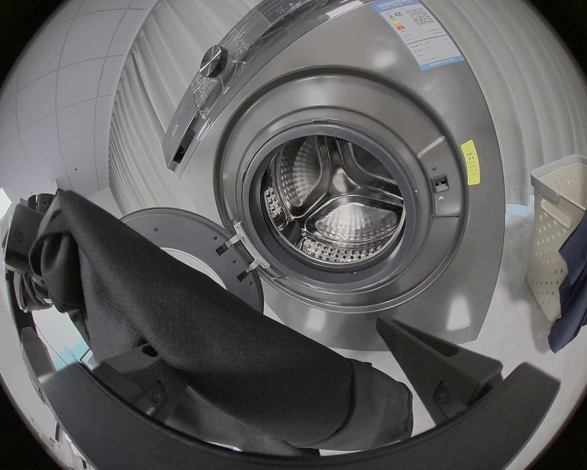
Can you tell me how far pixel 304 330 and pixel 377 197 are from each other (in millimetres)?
500

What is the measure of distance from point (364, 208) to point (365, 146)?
37.0 centimetres

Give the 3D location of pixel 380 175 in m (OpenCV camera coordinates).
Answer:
(0.261, -0.180, 0.436)

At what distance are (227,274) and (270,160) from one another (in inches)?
10.14

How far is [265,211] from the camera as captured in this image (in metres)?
0.40

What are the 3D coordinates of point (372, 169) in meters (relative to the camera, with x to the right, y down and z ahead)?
(0.236, -0.196, 0.440)

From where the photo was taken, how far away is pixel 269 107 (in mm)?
206

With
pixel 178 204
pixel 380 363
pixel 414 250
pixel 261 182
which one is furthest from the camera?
pixel 178 204

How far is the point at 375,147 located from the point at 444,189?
10.9cm

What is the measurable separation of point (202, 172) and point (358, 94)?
0.33 metres

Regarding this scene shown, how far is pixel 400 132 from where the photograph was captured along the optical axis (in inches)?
6.23

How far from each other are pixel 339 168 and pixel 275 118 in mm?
317

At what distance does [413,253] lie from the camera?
8.78 inches

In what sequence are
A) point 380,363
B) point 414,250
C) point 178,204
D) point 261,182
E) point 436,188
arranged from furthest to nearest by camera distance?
point 178,204 > point 380,363 > point 261,182 > point 414,250 > point 436,188

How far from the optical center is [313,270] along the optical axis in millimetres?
398

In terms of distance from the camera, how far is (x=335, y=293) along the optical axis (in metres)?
0.35

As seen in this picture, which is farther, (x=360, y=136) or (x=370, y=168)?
(x=370, y=168)

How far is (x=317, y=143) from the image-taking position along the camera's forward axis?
48.3cm

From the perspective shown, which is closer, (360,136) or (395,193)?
(360,136)

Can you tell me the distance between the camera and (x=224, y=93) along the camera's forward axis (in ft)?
0.67

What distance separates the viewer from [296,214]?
65.2 cm

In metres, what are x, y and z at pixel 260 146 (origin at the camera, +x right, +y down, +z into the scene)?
(-0.053, -0.143, 0.242)
